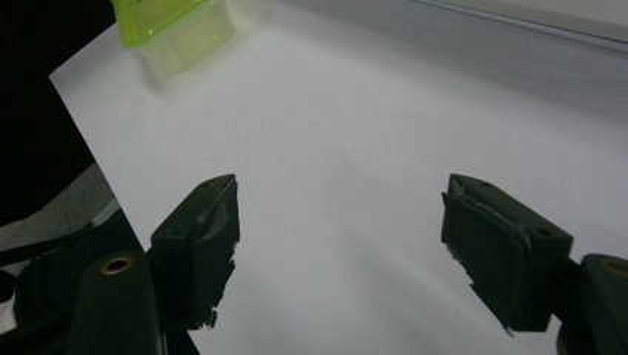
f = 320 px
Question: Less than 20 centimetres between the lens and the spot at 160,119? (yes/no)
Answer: no

